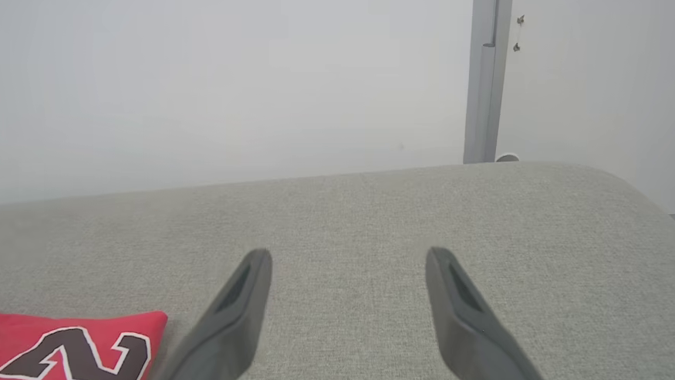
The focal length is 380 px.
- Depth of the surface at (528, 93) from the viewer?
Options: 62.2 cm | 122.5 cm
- 62.2 cm
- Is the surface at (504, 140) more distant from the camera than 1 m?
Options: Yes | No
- No
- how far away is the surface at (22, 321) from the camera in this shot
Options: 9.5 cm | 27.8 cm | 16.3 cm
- 27.8 cm
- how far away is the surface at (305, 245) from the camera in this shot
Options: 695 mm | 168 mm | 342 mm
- 342 mm
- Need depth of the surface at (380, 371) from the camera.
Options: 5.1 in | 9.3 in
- 9.3 in
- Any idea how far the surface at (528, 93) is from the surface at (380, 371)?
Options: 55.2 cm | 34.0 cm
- 55.2 cm
